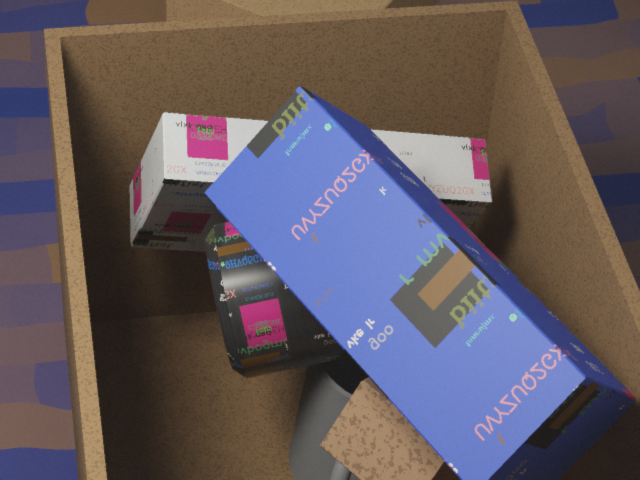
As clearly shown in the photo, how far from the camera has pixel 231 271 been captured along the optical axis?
892 mm

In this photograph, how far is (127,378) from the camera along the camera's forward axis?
1.064 metres

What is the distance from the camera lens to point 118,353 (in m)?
1.078

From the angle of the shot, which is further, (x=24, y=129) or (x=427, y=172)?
(x=24, y=129)

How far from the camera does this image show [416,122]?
1030 millimetres

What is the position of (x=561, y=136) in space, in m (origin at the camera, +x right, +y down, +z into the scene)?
(0.122, -0.052, 0.907)

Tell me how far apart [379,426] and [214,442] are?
21.3cm

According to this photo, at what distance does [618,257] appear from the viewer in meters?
0.843

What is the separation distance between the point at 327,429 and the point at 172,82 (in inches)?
8.16

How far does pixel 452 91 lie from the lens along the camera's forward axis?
1.018m

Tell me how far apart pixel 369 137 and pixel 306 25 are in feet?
0.427

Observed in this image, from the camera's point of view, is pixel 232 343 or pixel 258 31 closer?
pixel 232 343

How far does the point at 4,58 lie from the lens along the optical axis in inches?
50.69

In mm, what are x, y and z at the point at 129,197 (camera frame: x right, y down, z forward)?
(-110, -25, 1032)

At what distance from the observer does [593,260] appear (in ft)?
2.843

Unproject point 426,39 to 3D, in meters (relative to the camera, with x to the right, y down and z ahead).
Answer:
(0.059, -0.111, 0.990)

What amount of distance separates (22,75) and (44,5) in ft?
0.281

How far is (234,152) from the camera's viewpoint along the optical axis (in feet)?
3.032

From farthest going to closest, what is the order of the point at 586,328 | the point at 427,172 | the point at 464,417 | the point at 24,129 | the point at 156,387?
1. the point at 24,129
2. the point at 156,387
3. the point at 427,172
4. the point at 586,328
5. the point at 464,417

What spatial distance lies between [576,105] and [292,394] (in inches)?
13.85

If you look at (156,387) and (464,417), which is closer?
(464,417)

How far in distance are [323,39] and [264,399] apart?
0.726 feet

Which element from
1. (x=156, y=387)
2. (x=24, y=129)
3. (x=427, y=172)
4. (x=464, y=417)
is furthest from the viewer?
(x=24, y=129)
